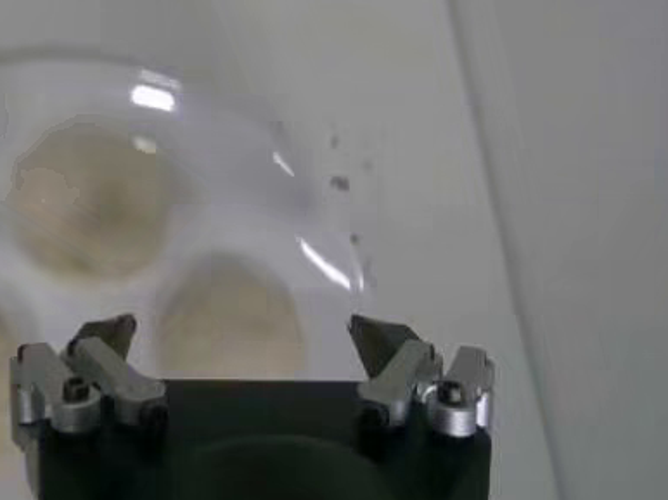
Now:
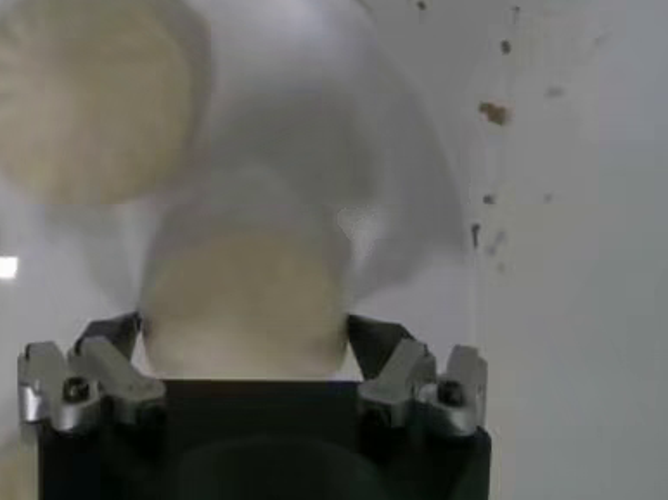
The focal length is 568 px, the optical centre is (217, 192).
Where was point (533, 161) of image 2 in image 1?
[371, 212]
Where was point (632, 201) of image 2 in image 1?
[434, 231]
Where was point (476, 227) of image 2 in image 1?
[348, 259]
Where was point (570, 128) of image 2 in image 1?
[387, 188]
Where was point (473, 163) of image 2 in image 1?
[336, 217]
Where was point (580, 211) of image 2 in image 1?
[406, 242]
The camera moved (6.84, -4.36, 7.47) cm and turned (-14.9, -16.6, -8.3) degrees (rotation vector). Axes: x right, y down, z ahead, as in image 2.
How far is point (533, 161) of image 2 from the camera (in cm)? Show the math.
Match in image 1: (371, 212)
Lens distortion: small
With the camera's turn undone = (371, 212) rotated by (14.9, 16.6, 8.3) degrees = (581, 93)
Parallax in y = 93 - 161 = -68 px
Pixels from centre = 93 - 192 = -99 px
Depth = (focal length * move down - pixels from centre * move ahead) / parallax = (568 * (-4.36) - (-99) * 7.47) / (-68) = (-2476.48 - (-739.53)) / (-68) = -1736.95 / (-68) = 25.5 cm
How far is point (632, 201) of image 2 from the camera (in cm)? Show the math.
Match in image 1: (434, 231)
Lens distortion: small
With the camera's turn undone = (434, 231) rotated by (14.9, 16.6, 8.3) degrees = (658, 126)
Parallax in y = 126 - 201 = -75 px
Pixels from centre = 126 - 192 = -66 px
Depth = (focal length * move down - pixels from centre * move ahead) / parallax = (568 * (-4.36) - (-66) * 7.47) / (-75) = (-2476.48 - (-493.02)) / (-75) = -1983.46 / (-75) = 26.4 cm
